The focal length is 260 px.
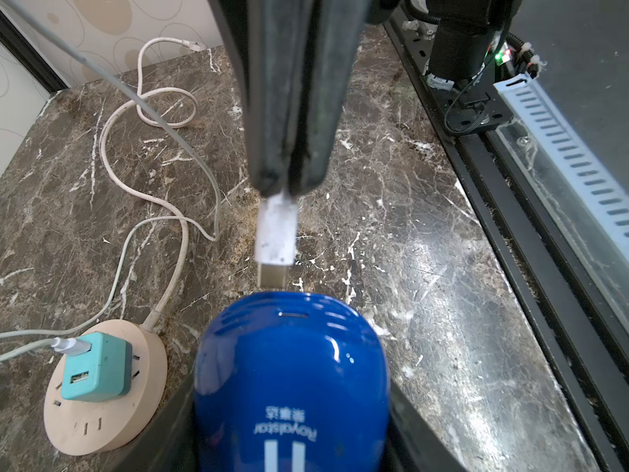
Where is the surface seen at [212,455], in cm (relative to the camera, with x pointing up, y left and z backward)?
(-5.3, 2.6, -6.6)

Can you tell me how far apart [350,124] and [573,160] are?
0.24 m

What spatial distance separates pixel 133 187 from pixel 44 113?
37.0 centimetres

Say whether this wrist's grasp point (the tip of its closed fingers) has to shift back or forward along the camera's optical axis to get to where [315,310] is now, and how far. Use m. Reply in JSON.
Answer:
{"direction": "back", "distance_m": 0.021}

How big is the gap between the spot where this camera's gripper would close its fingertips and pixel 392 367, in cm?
16.4

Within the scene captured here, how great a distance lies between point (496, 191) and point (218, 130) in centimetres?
37.0

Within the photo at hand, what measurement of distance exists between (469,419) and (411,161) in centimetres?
24.2

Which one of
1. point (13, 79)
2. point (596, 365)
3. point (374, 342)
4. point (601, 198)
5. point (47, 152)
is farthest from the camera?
point (13, 79)

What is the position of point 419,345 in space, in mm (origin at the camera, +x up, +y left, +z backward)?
(-87, -88, -237)

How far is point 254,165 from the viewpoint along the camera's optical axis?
0.05 m

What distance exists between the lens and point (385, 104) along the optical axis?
38.1 centimetres

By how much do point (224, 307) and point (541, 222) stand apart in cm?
32.0

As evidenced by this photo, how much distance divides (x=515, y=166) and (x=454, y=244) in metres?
0.12

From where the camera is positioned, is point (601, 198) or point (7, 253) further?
point (7, 253)

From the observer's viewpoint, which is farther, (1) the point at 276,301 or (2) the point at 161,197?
(2) the point at 161,197

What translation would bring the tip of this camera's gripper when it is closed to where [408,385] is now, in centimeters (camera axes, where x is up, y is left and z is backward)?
(-6.3, -8.5, -12.9)

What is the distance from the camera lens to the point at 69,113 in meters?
0.48

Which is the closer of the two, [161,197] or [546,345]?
[546,345]

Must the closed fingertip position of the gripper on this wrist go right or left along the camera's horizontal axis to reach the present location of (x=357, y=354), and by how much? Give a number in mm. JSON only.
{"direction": "right", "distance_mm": 20}

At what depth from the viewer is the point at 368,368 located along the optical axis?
0.226 feet

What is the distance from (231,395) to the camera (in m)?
0.06

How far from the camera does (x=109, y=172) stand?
1.076 ft

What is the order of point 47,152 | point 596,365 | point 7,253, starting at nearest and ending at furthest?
point 596,365, point 7,253, point 47,152

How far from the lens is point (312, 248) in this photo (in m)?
0.29

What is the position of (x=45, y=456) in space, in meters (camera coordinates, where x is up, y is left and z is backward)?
(-0.189, 0.246, -0.218)

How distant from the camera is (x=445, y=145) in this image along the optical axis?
1.095ft

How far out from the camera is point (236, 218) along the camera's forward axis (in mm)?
317
